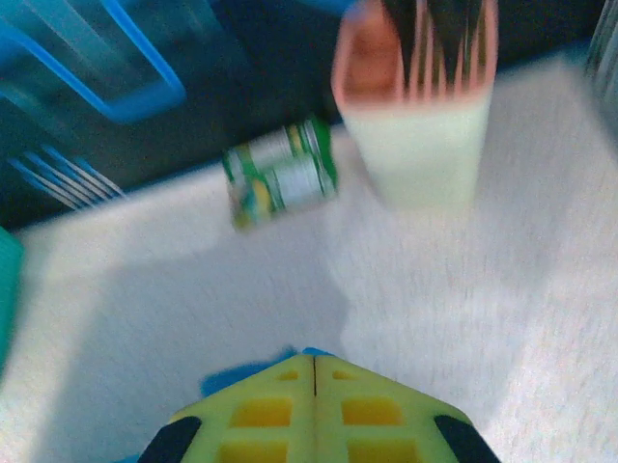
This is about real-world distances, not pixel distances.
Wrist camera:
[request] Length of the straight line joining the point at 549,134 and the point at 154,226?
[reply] 585 mm
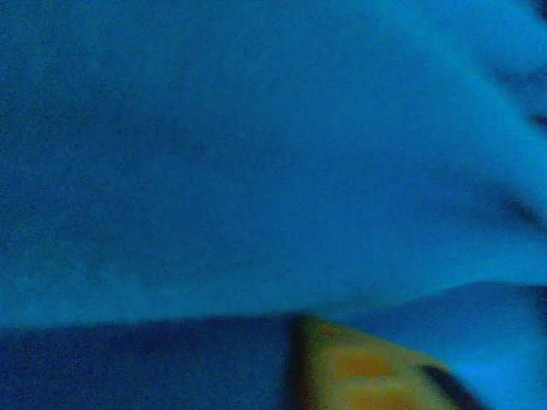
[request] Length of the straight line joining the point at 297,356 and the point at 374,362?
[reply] 16 mm
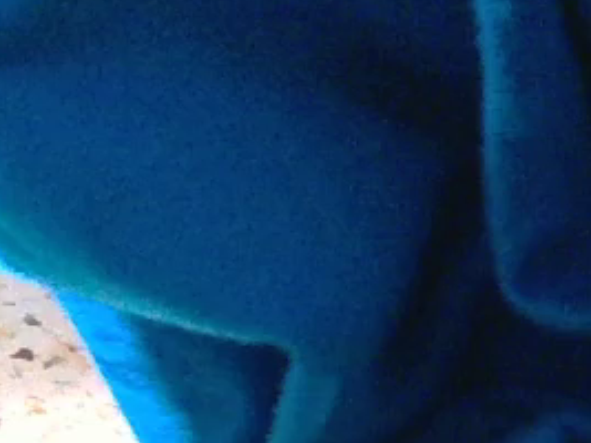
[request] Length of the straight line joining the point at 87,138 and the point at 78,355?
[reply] 56 mm
